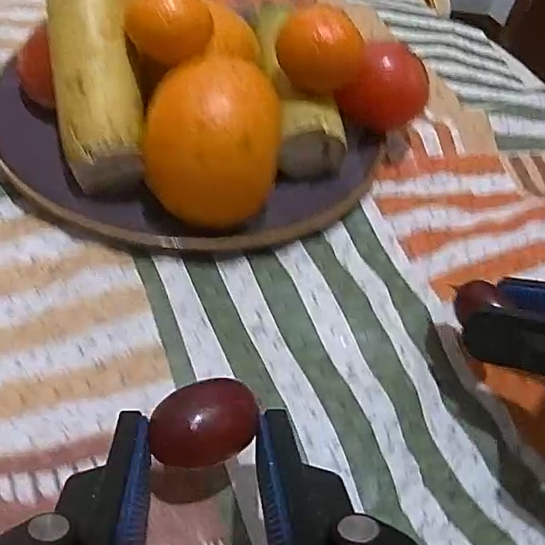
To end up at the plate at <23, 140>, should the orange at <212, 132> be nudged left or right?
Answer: Left.
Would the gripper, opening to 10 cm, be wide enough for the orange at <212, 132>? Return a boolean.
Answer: True
